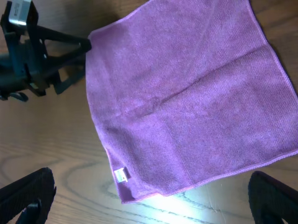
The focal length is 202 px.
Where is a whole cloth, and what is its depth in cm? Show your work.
Location: (194, 99)
Edges: (93, 122), (278, 59)
Size in pixels = √((278 - 93)² + (122 - 59)²) = 195 px
True size ≈ 29.3 cm
Distance = focal length · true size / size in pixels = 202 · 29.3 / 195 = 30.4 cm
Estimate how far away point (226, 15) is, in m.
0.271
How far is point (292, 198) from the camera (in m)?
0.067
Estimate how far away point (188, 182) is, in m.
0.295
